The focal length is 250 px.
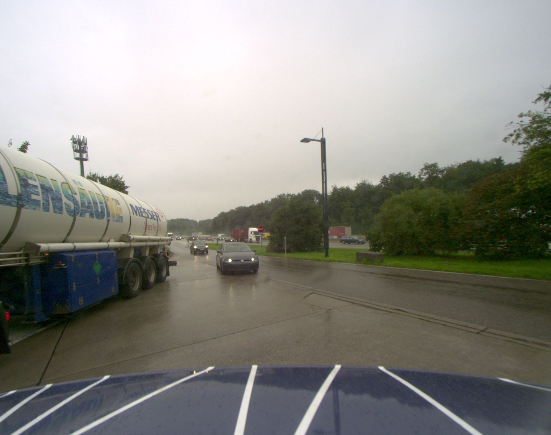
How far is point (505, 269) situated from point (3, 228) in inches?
584

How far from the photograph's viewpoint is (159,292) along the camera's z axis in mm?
7796

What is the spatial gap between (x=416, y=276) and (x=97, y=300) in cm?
1041

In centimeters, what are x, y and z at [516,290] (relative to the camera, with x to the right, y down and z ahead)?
(650, 203, 712)

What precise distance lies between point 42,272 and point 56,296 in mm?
489

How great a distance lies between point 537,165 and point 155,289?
14934mm

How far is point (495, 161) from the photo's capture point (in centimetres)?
8162

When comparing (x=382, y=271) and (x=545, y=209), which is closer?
(x=382, y=271)

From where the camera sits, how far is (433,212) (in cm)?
1401

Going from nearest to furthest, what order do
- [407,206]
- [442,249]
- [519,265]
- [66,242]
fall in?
[66,242], [519,265], [442,249], [407,206]

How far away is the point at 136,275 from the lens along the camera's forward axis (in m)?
6.75

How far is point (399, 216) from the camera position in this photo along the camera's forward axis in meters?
15.8

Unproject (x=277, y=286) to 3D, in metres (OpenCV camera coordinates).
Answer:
(0.02, 2.43, 8.40)

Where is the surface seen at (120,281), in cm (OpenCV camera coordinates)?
(-405, 166, 593)

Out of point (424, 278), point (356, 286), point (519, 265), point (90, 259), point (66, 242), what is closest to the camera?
point (66, 242)

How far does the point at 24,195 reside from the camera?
3.57m

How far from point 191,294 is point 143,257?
2.65 metres

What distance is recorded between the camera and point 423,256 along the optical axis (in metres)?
15.5

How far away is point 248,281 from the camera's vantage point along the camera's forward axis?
947 centimetres

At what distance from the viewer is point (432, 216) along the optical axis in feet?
52.9

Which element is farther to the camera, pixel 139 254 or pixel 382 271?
pixel 382 271

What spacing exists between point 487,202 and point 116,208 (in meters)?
15.8

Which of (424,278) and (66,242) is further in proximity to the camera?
(424,278)
